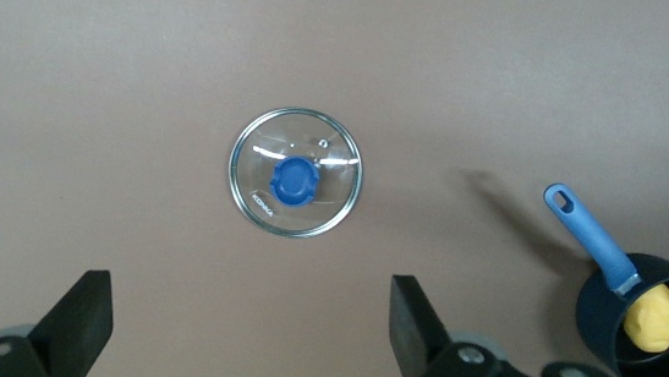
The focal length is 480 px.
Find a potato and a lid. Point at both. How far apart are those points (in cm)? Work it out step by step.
Potato: at (647, 317), depth ≈ 57.4 cm
Lid: at (296, 173), depth ≈ 56.5 cm
Difference across the image ≈ 46.4 cm
Depth difference = 57.4 - 56.5 = 0.9 cm
Straight-line distance = √(difference across the image² + depth difference²) = √(46.4² + 0.9²) = 46.4 cm
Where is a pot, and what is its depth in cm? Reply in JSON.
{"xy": [602, 315], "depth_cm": 57.3}
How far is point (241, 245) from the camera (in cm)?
63.8
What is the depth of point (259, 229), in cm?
63.6
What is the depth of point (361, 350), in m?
0.647
